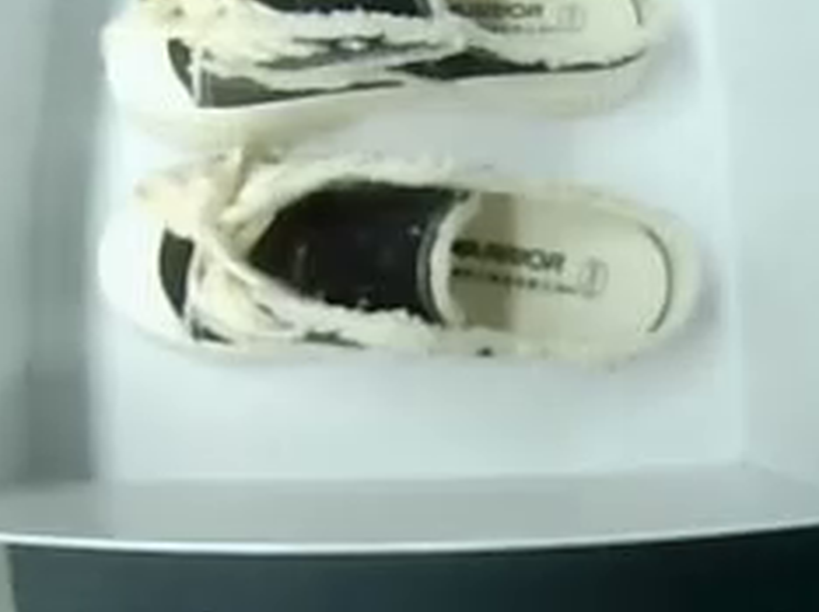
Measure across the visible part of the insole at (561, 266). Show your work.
Actual size ≈ 5.9 cm
Opposite edges: (561, 204), (561, 340)
Apparent size = 340 - 204 = 136 px
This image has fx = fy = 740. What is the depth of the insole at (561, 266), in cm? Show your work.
Depth = focal length * actual size / apparent size = 740 * 5.9 / 136 = 32.1 cm
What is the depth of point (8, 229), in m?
0.315
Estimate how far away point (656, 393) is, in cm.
34.5
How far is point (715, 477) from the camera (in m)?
0.306
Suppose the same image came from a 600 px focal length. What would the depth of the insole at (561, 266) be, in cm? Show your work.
Depth = focal length * actual size / apparent size = 600 * 5.9 / 136 = 26.0 cm
